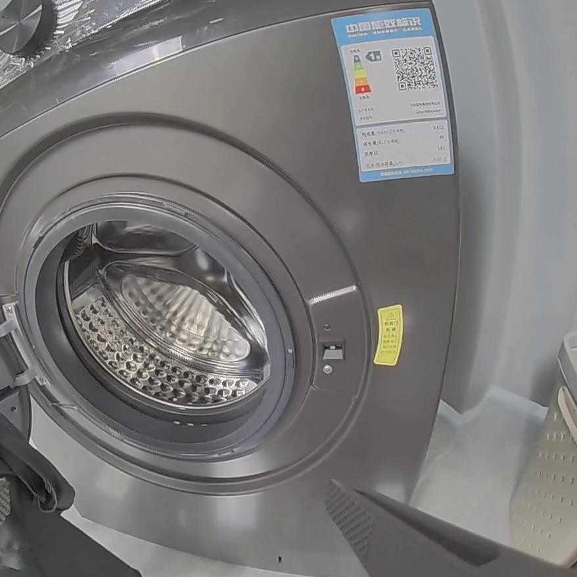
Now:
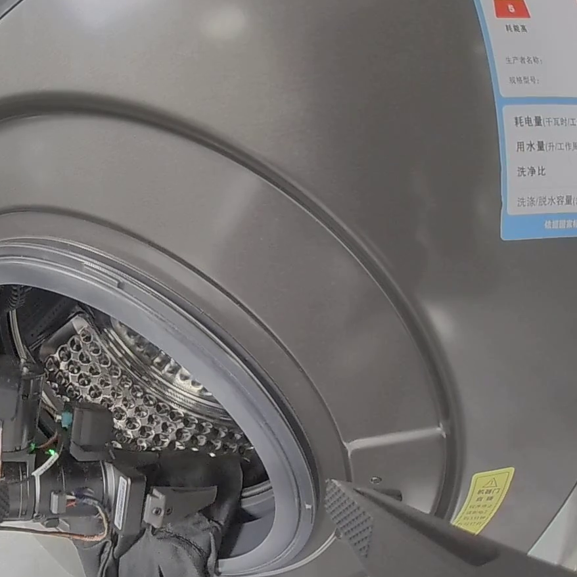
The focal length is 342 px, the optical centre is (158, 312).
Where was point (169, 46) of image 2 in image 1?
[224, 103]
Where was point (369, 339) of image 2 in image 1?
[310, 235]
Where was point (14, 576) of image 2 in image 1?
hidden
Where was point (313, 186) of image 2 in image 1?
[281, 165]
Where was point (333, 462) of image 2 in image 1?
[301, 316]
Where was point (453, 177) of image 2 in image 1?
[339, 159]
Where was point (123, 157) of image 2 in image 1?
[195, 150]
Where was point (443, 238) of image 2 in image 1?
[337, 185]
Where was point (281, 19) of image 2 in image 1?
[271, 97]
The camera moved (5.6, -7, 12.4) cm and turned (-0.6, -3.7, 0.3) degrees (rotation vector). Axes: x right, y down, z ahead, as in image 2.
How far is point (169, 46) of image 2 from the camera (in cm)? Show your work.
In image 1: (224, 103)
Lens distortion: too large to triangulate
Estimated depth ≈ 8.7 cm
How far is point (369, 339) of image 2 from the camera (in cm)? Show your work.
In image 1: (310, 235)
Lens distortion: too large to triangulate
Estimated depth ≈ 10.7 cm
